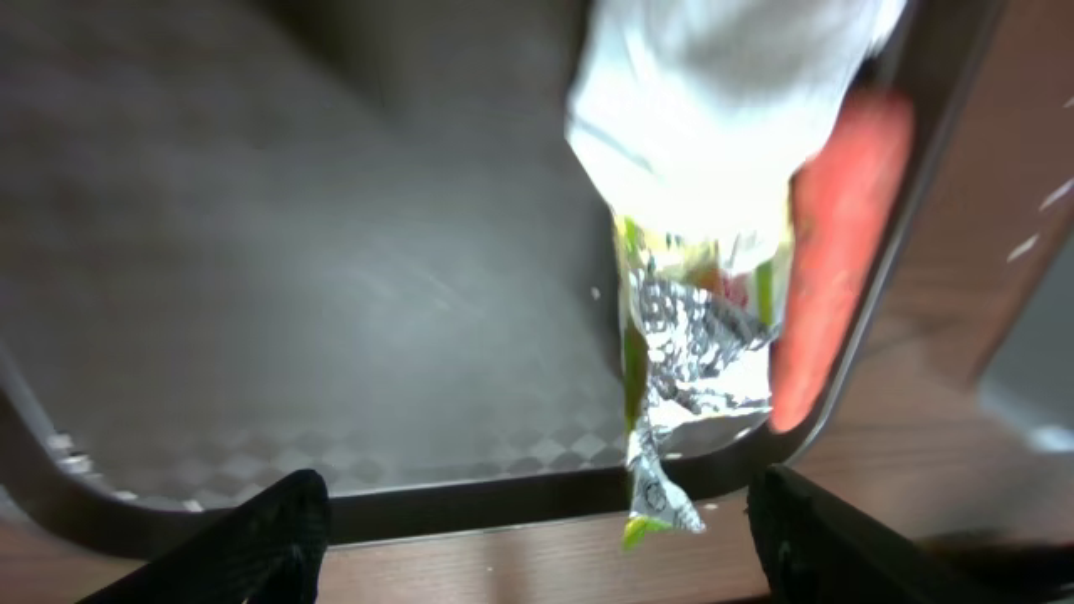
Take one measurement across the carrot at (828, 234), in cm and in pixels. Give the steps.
True span ≈ 10.7 cm
Endpoints: (772, 391), (879, 93)
Span in pixels = √((879 - 772)² + (391 - 93)²) = 317 px
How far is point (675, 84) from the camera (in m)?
0.134
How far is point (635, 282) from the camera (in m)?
0.172
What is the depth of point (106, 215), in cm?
14.8
